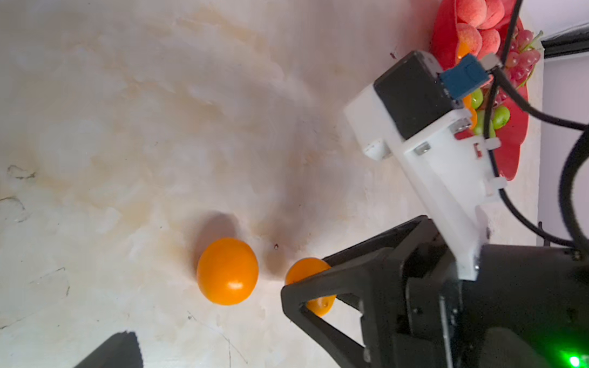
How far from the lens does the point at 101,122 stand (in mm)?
168

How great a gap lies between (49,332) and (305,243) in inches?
5.99

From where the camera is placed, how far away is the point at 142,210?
184 mm

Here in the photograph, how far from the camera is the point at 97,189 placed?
170 mm

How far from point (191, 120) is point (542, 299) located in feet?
0.583

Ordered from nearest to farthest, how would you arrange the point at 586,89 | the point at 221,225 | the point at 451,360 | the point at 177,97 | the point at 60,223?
the point at 451,360 < the point at 60,223 < the point at 177,97 < the point at 221,225 < the point at 586,89

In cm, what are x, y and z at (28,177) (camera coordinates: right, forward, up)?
(-10.8, 15.2, 0.3)

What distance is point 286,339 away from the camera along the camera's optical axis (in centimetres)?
25.6

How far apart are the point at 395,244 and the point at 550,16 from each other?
2.634 ft

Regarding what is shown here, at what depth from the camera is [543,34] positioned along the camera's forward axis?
2.550ft

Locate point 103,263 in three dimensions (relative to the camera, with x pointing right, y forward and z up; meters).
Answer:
(-0.087, 0.174, -0.033)

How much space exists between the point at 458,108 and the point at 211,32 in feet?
0.456

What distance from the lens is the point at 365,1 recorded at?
0.986ft

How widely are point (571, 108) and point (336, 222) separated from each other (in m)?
0.756

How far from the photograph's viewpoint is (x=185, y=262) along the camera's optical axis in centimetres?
20.2

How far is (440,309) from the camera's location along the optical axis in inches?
5.21

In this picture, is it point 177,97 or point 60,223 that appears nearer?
point 60,223

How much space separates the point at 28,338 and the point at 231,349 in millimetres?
104

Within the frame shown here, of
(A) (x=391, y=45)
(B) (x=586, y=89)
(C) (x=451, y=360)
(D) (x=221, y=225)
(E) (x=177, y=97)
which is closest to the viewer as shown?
(C) (x=451, y=360)

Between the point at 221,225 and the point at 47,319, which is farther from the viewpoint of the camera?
the point at 221,225

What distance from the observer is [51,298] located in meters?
0.161

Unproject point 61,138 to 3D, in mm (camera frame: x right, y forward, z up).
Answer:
(-100, 159, 19)

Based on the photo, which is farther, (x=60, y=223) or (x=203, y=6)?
(x=203, y=6)
